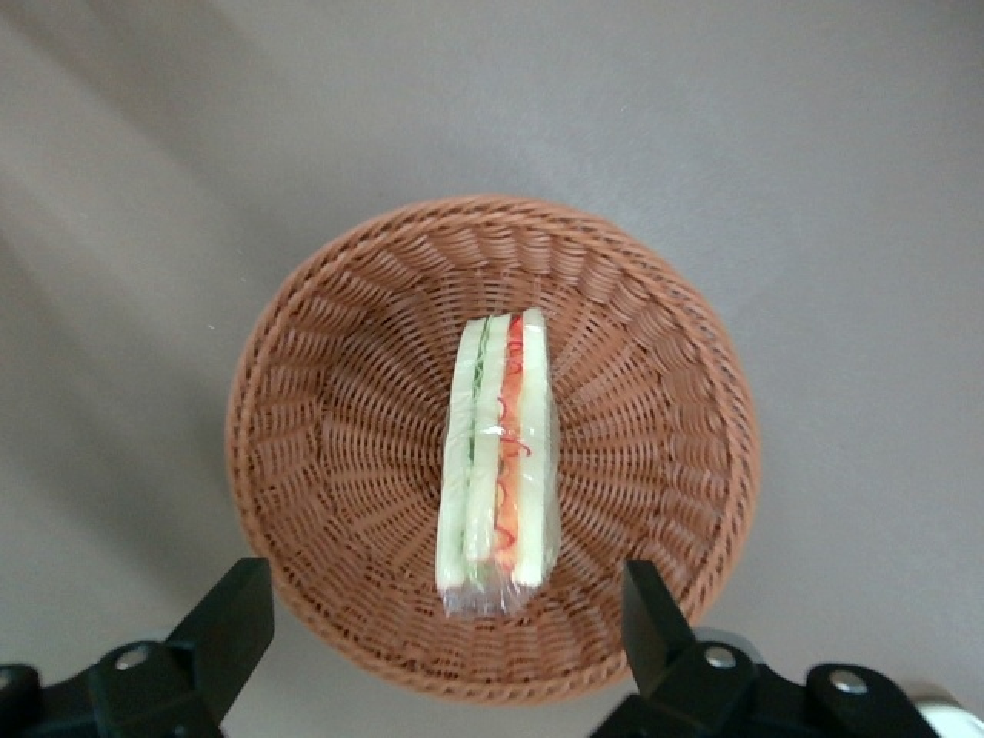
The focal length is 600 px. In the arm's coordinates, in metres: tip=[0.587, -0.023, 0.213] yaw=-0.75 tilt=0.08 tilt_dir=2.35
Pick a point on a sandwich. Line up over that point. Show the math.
Sandwich: pixel (495, 463)
Where the gripper would land: (490, 445)
Error right in the image ≈ 0.003 m
Error up in the image ≈ -0.007 m
Image right, in the arm's axes = (cos(yaw), sin(yaw)) = (cos(-0.75), sin(-0.75)) = (0.732, -0.682)
Image up, in the arm's axes = (-sin(yaw), cos(yaw)) = (0.682, 0.732)
Move = error right × image right + error up × image up = 0.003 × (0.732, -0.682) + (-0.007) × (0.682, 0.732) = (-0.003, -0.007) m
Target = tip + move = (0.587, -0.023) + (-0.003, -0.007) = (0.584, -0.030) m
Length of the move = √((-0.003)² + (-0.007)²) = 0.008 m
Lined up already (within 0.02 m)? 0.008 < 0.02, so yes
